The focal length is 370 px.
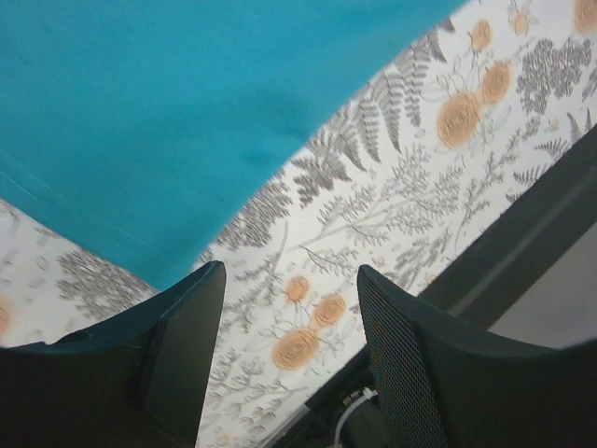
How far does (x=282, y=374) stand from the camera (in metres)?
0.295

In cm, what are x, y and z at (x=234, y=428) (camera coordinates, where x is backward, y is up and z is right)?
(-29.7, -16.4, -4.6)

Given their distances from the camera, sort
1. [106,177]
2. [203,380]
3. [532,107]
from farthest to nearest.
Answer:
1. [532,107]
2. [106,177]
3. [203,380]

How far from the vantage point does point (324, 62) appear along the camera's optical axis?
8.27 inches

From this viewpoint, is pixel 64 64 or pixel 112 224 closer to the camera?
pixel 64 64

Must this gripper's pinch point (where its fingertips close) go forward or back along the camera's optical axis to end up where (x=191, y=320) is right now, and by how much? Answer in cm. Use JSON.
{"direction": "back", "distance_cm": 4.4}

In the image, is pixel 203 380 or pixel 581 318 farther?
pixel 581 318

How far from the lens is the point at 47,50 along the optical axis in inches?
6.32

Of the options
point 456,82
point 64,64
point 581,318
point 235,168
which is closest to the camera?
point 64,64

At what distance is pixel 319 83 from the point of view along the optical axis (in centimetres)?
21.3

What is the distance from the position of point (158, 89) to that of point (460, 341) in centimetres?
17.5

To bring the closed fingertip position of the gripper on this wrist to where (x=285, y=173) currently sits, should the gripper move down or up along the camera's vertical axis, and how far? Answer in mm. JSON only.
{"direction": "up", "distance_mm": 52}

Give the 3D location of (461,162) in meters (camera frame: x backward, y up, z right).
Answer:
(-0.290, 0.051, 0.135)

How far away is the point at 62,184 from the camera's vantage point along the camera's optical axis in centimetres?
18.1

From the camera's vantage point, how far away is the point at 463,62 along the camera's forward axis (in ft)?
0.837

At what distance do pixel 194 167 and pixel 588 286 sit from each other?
20.19 inches

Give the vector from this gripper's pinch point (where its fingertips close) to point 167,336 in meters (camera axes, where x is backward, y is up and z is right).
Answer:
(0.064, -0.008, -0.028)

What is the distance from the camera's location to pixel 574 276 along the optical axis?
436 mm

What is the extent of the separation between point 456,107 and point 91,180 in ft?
0.809

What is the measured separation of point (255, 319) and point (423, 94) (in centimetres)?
19.8

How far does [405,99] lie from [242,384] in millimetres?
240

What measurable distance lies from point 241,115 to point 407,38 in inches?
4.69

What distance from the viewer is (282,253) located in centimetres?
25.2

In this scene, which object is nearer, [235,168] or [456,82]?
[235,168]

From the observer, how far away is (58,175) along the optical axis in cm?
17.9

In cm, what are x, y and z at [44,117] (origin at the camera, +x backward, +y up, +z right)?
(-16.8, 5.1, -11.5)

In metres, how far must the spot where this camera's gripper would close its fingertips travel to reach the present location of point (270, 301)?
0.120
